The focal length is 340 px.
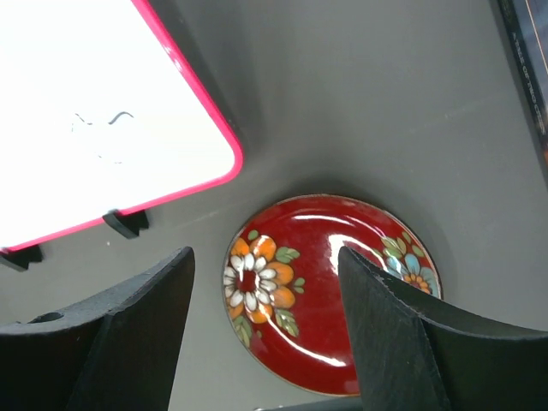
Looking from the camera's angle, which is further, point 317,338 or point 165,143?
point 317,338

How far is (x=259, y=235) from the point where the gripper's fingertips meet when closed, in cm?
9.9

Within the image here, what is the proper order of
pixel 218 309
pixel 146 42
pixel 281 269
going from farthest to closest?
pixel 218 309 > pixel 281 269 > pixel 146 42

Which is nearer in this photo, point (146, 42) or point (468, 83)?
point (146, 42)

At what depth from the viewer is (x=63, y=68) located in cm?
18.0

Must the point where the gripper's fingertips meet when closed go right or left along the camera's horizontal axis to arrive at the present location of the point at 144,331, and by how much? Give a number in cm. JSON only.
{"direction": "left", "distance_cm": 3.1}

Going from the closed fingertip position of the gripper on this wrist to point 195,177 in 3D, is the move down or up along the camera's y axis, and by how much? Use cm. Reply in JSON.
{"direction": "up", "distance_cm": 4.2}

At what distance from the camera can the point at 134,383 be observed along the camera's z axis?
8.3cm

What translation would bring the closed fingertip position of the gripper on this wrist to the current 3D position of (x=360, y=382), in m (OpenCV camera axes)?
(0.033, 0.039, -0.037)

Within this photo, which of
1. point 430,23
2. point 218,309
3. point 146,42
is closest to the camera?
point 146,42

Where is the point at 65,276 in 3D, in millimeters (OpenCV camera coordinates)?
(-214, 70, 341)

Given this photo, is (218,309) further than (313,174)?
Yes

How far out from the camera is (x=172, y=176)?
0.773 feet

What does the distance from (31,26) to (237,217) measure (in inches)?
6.71

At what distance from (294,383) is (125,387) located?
0.21 m

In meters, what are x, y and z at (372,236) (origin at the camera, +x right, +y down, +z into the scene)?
(0.066, 0.019, 0.224)

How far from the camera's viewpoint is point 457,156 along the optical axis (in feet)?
0.70

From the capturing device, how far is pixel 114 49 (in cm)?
17.1

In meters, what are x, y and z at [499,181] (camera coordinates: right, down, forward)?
(0.143, -0.017, 0.210)

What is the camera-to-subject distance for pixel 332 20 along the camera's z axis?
219 millimetres

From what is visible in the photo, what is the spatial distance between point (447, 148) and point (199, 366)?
0.914ft

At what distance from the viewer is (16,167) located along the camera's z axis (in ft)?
0.78

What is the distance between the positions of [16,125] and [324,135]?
200 mm

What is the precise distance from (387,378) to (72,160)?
23.4cm

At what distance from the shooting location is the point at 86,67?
179mm

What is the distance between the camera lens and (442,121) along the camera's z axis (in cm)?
21.3

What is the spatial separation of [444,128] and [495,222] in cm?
7.0
